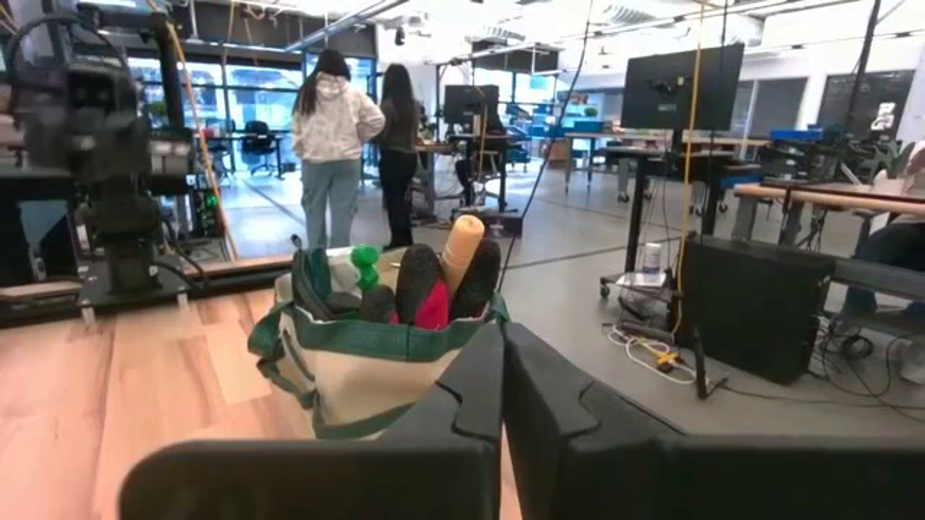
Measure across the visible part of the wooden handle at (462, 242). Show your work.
Physical size ~ 4.1 cm
Opposite edges: (445, 278), (475, 216)
Apparent size = sqrt((475 - 445)**2 + (278 - 216)**2) = 69 px
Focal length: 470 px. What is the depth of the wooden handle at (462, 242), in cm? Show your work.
Distance from the camera = focal length * physical size / apparent size = 470 * 4.1 / 69 = 27.9 cm
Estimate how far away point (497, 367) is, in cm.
8.1
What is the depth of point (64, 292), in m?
0.646
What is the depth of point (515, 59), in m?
5.510
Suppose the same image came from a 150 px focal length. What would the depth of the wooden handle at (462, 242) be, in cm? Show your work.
Distance from the camera = focal length * physical size / apparent size = 150 * 4.1 / 69 = 8.9 cm
